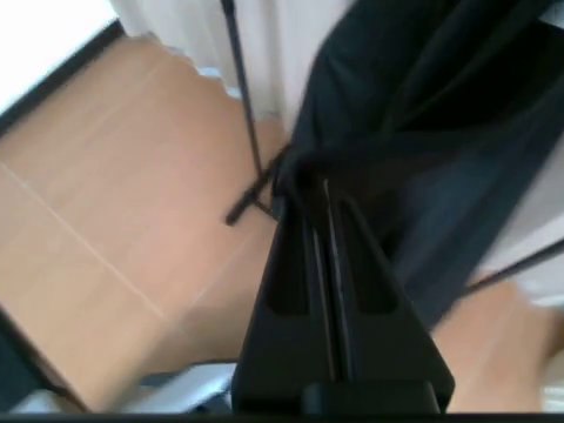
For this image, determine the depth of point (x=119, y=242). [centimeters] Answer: Approx. 140 cm.
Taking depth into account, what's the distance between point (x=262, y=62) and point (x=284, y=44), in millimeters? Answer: Approx. 188 mm.
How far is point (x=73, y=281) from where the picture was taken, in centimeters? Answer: Approx. 135 cm.
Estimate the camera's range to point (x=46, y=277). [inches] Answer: Approx. 53 in.
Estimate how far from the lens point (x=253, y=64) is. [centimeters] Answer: Approx. 130 cm.
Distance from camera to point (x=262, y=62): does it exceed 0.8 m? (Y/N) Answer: Y.
